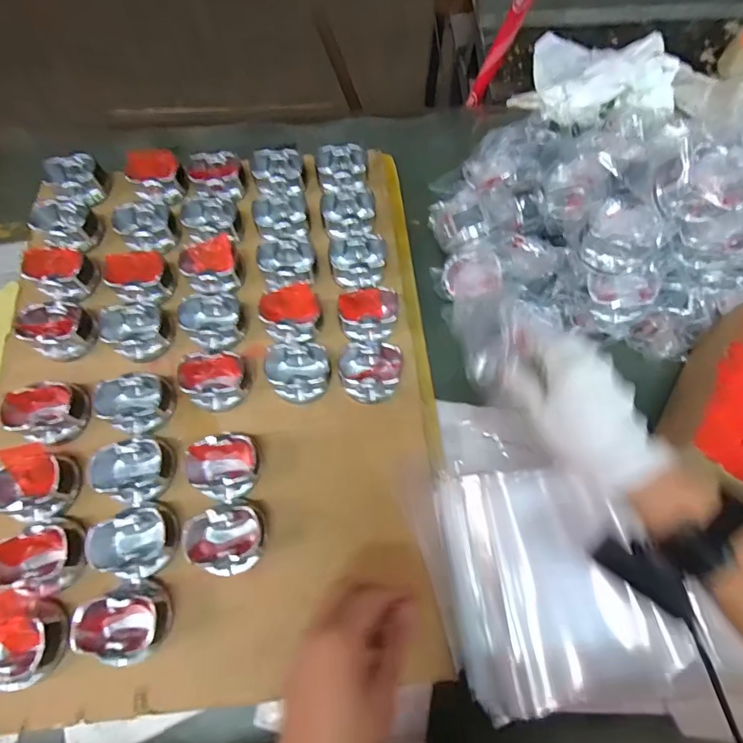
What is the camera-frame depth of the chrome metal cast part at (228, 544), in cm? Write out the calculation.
Opposite edges: (182, 538), (264, 538)
Actual size across the line of sight ≈ 8.2 cm
Size in pixels = 264 - 182 = 82 px
Focal length ≈ 450 px
Distance = focal length · actual size / size in pixels = 450 · 8.2 / 82 = 45.0 cm
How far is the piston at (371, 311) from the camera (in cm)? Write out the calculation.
Opposite edges: (338, 315), (398, 315)
Actual size across the line of sight ≈ 7.2 cm
Size in pixels = 398 - 338 = 60 px
Distance = focal length · actual size / size in pixels = 450 · 7.2 / 60 = 54.0 cm
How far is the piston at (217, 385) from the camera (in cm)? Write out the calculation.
Opposite edges: (176, 382), (249, 382)
Actual size across the line of sight ≈ 8.1 cm
Size in pixels = 249 - 176 = 73 px
Distance = focal length · actual size / size in pixels = 450 · 8.1 / 73 = 49.9 cm
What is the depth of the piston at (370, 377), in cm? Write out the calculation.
Opposite edges: (338, 371), (402, 371)
Actual size across the line of sight ≈ 7.3 cm
Size in pixels = 402 - 338 = 64 px
Distance = focal length · actual size / size in pixels = 450 · 7.3 / 64 = 51.3 cm
